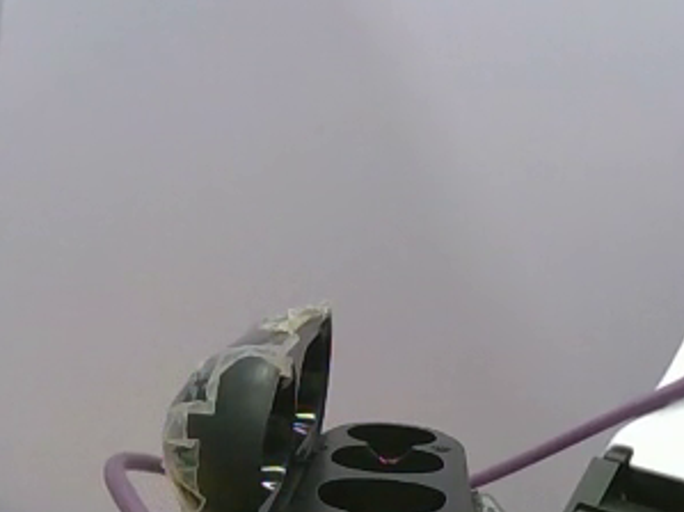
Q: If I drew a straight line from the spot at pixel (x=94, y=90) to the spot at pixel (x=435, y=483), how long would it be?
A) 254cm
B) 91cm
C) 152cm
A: B
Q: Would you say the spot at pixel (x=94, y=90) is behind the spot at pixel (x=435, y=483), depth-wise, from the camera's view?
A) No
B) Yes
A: B
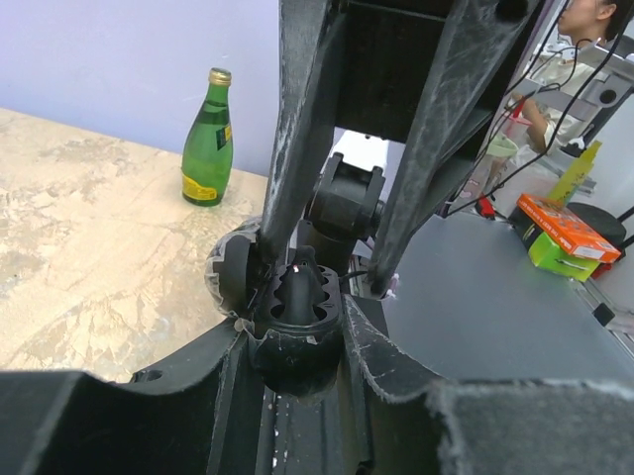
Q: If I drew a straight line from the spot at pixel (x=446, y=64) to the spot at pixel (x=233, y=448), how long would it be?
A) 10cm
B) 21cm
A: A
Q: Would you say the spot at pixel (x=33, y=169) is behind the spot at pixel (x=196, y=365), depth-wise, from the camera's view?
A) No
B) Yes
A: B
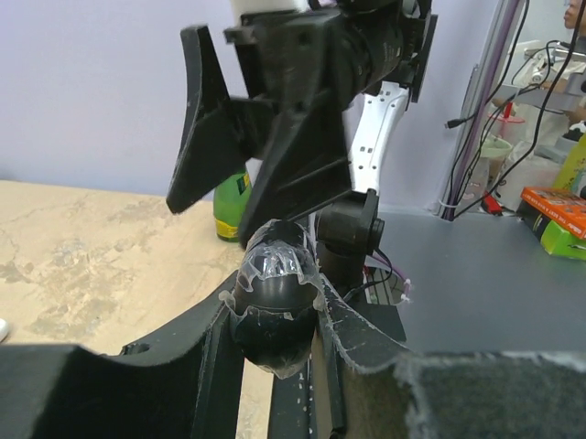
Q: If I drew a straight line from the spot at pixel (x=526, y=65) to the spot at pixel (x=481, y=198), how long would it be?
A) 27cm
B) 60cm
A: A
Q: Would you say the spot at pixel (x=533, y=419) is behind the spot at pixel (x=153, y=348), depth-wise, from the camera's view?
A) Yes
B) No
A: B
